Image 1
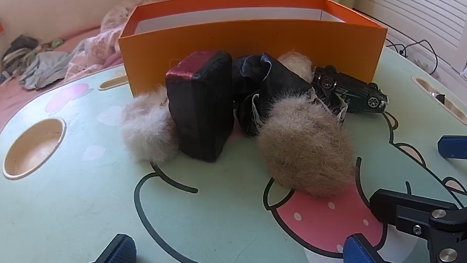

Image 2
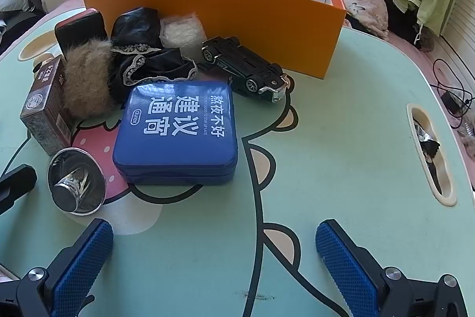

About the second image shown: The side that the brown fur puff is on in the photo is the left.
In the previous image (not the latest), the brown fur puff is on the right.
